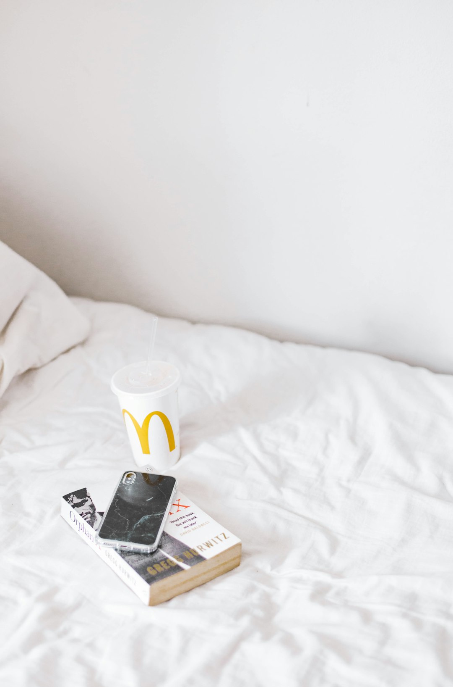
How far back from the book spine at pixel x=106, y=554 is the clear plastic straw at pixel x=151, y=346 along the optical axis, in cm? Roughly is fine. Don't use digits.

nineteen centimetres

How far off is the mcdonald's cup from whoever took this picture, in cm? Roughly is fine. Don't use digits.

one hundred nine centimetres

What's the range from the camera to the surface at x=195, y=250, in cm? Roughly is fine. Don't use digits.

one hundred fifty centimetres

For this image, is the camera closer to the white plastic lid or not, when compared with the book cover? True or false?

false

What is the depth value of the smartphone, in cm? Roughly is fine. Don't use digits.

ninety-eight centimetres

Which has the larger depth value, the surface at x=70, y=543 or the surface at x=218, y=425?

the surface at x=218, y=425

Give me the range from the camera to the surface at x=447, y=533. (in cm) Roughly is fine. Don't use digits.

one hundred centimetres

